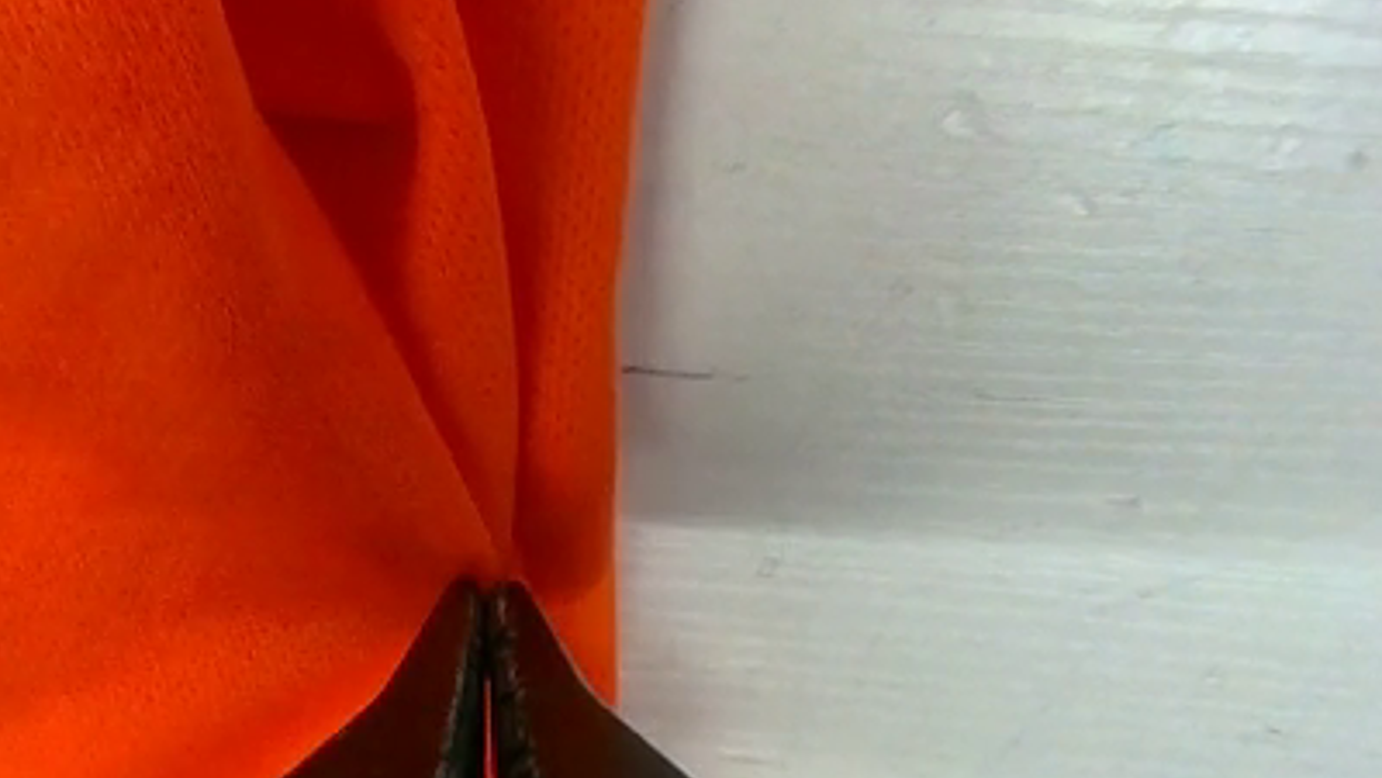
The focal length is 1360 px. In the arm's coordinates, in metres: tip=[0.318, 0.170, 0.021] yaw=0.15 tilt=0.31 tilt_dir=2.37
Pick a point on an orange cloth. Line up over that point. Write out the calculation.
Orange cloth: at (5, 143)
Going straight down, the gripper lands at: (514, 508)
Offset right in the image ≈ -0.044 m
Offset up in the image ≈ 0.051 m
Image right, in the arm's axes = (cos(yaw), sin(yaw)) = (cos(0.15), sin(0.15)) = (0.989, 0.149)
Image up, in the arm's axes = (-sin(yaw), cos(yaw)) = (-0.149, 0.989)
Move = offset right · image right + offset up · image up = -0.044 · (0.989, 0.149) + 0.051 · (-0.149, 0.989) = (-0.051, 0.044) m
New position = tip + move = (0.318, 0.170) + (-0.051, 0.044) = (0.267, 0.214) m
Length of the move = √((-0.051)² + 0.044²) = 0.067 m
Lined up already (within 0.02 m)? 0.067 ≥ 0.02, so no
